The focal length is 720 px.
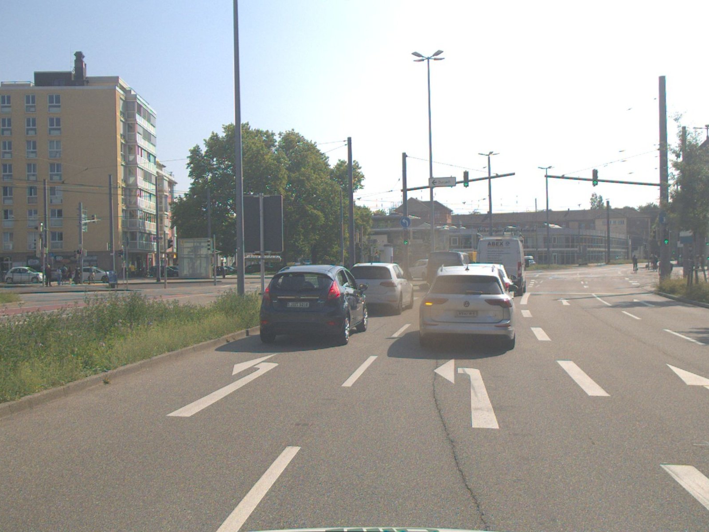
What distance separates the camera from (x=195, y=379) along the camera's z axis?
9367mm

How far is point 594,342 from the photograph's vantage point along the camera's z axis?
14.0m

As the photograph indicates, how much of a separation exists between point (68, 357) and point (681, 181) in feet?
90.4

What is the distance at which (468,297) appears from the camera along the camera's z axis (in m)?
12.2

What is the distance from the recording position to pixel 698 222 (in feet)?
94.9

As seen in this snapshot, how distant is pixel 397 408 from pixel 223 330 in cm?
679

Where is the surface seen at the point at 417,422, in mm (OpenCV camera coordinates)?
(610, 1441, 6934)

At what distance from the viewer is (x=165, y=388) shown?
8.68m

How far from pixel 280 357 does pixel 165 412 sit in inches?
165

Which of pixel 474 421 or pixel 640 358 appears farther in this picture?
pixel 640 358

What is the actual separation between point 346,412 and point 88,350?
4.62m

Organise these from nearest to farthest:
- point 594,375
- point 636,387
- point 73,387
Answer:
point 73,387 < point 636,387 < point 594,375

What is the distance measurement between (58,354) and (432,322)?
19.6 feet

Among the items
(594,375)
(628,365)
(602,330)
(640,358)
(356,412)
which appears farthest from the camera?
(602,330)

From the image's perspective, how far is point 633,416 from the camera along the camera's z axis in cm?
736

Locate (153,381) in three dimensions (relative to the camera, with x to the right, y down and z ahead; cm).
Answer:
(-261, 143, 928)

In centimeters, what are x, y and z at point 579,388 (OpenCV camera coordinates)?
(280, 145, 898)

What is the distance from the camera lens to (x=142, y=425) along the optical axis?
6.77 m

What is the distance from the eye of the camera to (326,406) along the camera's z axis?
7.65 metres

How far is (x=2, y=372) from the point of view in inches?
294

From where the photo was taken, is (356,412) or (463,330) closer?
(356,412)

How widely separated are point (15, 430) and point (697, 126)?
98.7ft

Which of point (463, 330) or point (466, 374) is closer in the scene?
point (466, 374)
